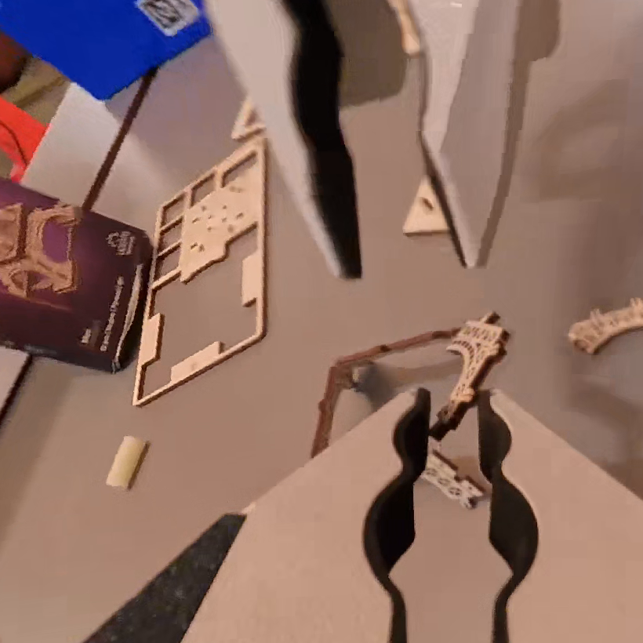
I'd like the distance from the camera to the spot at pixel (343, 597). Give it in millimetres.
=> 77 mm, roughly.
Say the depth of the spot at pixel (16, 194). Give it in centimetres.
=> Looks like 41.7 cm.
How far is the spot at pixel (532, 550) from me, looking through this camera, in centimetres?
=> The camera is 8.1 cm from the spot at pixel (532, 550).
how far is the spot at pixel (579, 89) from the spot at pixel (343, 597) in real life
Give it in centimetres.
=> They're about 26.1 cm apart.
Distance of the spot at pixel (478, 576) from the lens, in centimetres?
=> It's about 17.8 cm away.
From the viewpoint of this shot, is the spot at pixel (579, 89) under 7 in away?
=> No
